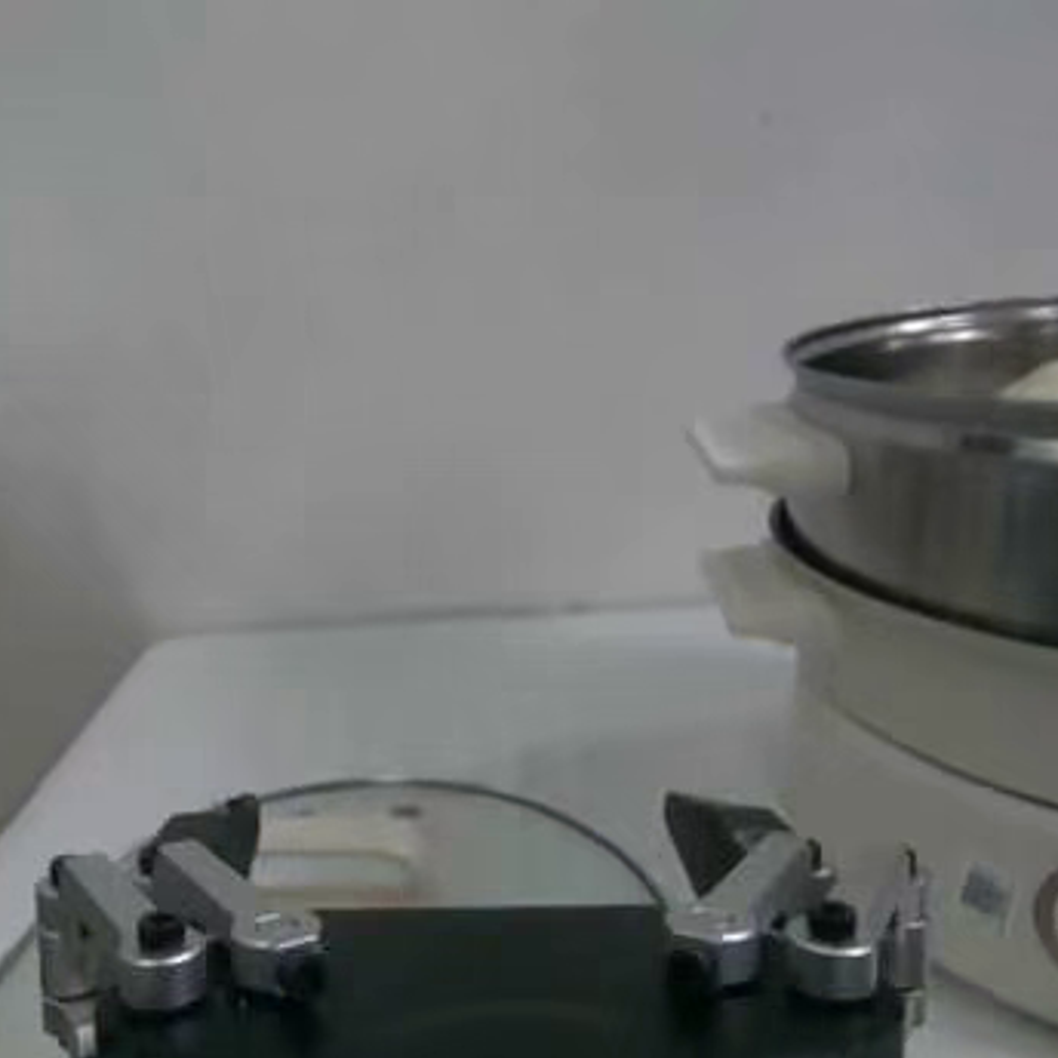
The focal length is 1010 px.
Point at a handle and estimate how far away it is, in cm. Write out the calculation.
Pixel: (761, 450)
Endpoints: (696, 450), (844, 450)
Apparent size = 844 - 696 = 148 px
Real size ~ 5.3 cm
Distance = focal length * real size / apparent size = 1010 * 5.3 / 148 = 36.2 cm
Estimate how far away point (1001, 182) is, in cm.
64.0
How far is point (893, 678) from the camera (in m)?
0.350
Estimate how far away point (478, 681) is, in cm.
65.4
